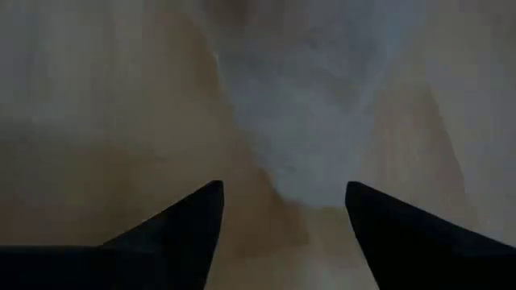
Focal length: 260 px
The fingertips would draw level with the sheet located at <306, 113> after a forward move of 2.0 in.
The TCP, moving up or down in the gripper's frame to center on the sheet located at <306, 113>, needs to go 0.9 in up.
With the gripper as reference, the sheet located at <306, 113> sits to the right.
